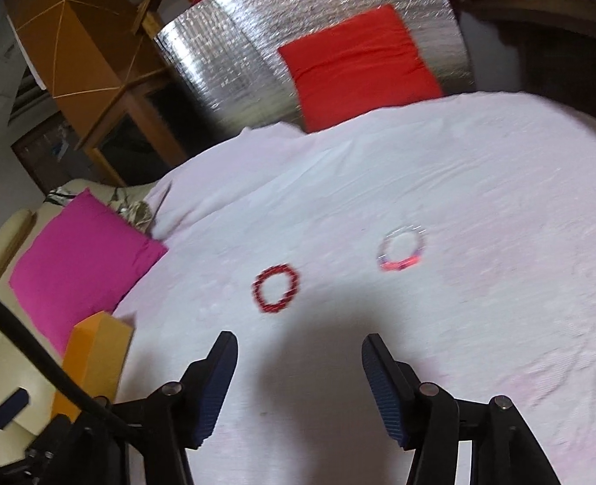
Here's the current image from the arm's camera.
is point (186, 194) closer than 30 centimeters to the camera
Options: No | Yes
No
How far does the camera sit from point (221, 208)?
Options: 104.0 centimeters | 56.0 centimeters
56.0 centimeters
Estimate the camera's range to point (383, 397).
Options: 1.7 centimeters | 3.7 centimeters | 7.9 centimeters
7.9 centimeters
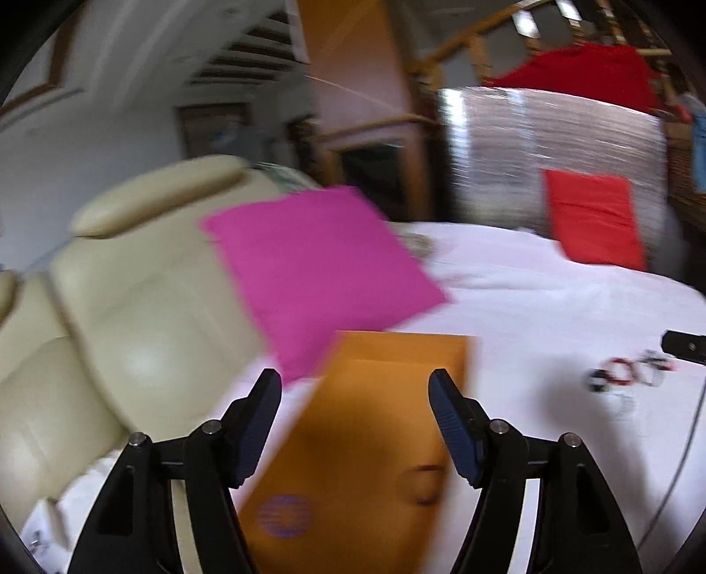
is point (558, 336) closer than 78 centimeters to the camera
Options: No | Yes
Yes
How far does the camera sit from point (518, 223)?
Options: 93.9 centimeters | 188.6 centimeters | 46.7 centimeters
93.9 centimeters
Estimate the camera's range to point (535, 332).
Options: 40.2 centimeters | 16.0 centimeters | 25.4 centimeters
40.2 centimeters
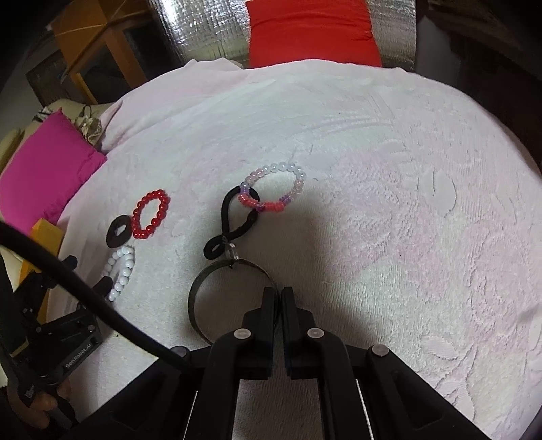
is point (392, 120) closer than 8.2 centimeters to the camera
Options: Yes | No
No
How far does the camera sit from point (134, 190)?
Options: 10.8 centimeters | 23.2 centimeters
23.2 centimeters
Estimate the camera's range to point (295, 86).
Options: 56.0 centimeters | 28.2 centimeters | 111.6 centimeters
28.2 centimeters
